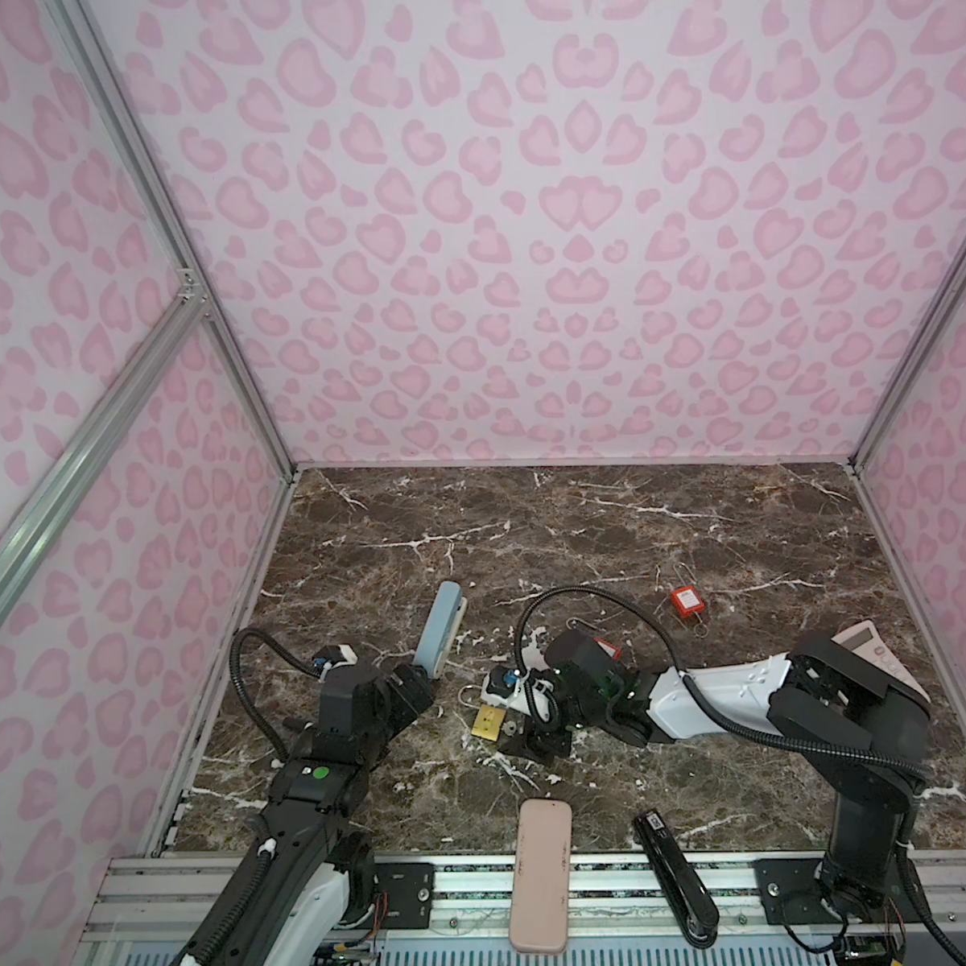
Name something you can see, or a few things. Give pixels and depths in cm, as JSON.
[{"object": "black stapler", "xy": [695, 911], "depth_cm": 69.0}, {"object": "pink rectangular case", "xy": [541, 895], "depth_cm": 72.4}]
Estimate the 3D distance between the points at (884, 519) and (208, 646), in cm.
126.9
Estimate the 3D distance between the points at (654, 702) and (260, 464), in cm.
92.4
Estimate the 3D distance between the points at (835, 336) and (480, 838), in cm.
98.1
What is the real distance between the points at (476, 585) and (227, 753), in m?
0.44
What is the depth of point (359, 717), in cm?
66.1
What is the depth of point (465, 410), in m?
1.17
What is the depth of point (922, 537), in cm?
109.6
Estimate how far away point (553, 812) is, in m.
0.79
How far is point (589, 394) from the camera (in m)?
1.14
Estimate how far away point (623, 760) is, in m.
0.86
